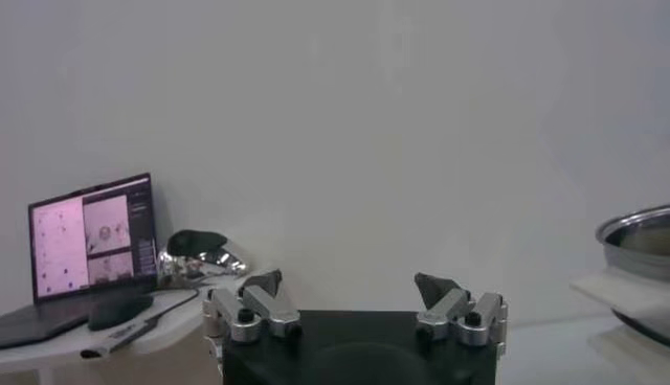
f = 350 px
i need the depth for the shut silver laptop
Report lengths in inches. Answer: shut silver laptop not found
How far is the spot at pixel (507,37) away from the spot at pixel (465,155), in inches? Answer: 9.0 inches
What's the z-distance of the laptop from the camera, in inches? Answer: 31.3 inches
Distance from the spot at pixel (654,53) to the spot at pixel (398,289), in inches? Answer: 24.0 inches
